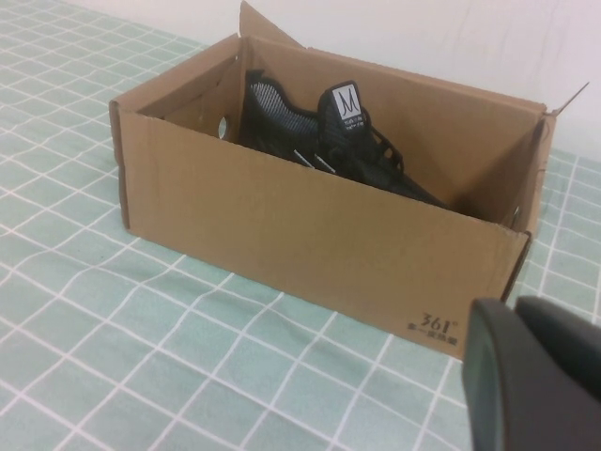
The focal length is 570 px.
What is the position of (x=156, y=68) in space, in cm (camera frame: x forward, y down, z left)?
(92.7, -27.5, 23.0)

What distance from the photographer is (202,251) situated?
21.48 inches

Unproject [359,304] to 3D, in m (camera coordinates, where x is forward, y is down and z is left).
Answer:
(0.513, 0.061, -0.055)

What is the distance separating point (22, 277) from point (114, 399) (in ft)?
0.599

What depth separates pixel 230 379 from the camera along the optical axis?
475 millimetres

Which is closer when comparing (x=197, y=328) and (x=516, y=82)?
(x=197, y=328)

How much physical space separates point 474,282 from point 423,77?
0.688ft

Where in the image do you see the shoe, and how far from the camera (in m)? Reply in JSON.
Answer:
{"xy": [341, 132], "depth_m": 0.539}

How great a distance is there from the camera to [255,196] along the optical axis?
470 mm

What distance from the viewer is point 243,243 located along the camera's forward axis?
513 millimetres

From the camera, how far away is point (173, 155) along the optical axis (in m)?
0.479

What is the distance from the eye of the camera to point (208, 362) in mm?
488

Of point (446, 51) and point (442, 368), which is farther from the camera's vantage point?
point (446, 51)

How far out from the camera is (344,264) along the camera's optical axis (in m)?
0.481

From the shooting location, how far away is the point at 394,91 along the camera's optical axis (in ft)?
1.786

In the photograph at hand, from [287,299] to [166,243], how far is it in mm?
141

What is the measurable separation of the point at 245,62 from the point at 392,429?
1.336 feet
